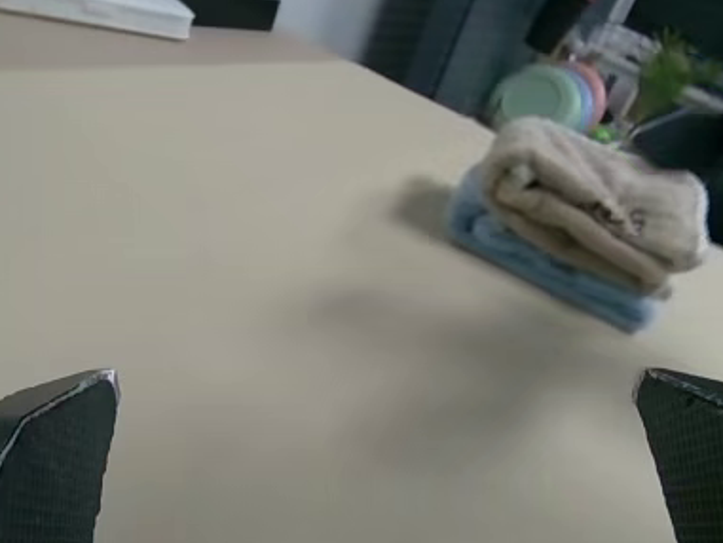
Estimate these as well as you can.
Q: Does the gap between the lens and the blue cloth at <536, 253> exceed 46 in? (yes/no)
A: No
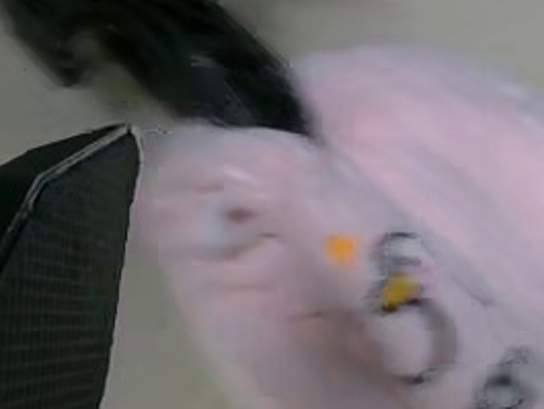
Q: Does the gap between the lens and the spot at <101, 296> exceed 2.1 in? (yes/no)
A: Yes
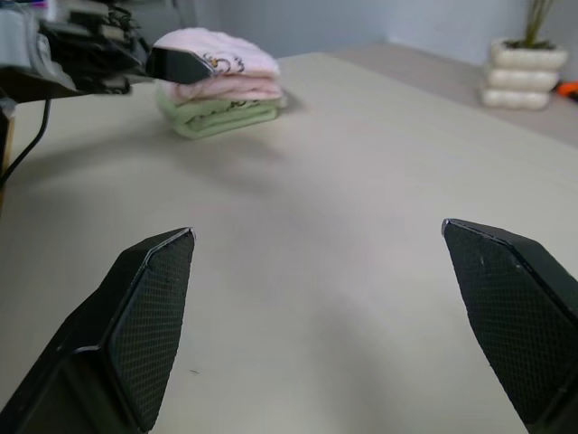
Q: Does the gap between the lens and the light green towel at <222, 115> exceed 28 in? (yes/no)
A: No
